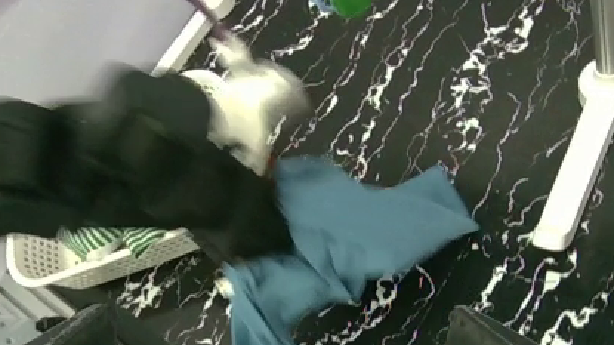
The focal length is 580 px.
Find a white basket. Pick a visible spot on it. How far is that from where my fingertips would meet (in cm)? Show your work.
Where the fingertips would meet: at (275, 318), depth ≈ 14.9 cm
White basket: at (37, 262), depth ≈ 79.6 cm
Forward = object depth − fingertip depth = 79.6 − 14.9 = 64.7 cm
Right of the fingertips ≈ -33.6 cm
Down from the fingertips ≈ 0.8 cm
Straight-line distance = √(forward² + right² + down²) = √(64.7² + (-33.6)² + 0.8²) = 72.9 cm
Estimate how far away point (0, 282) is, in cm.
89.6
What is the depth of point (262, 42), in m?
0.85
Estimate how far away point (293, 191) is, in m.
0.47
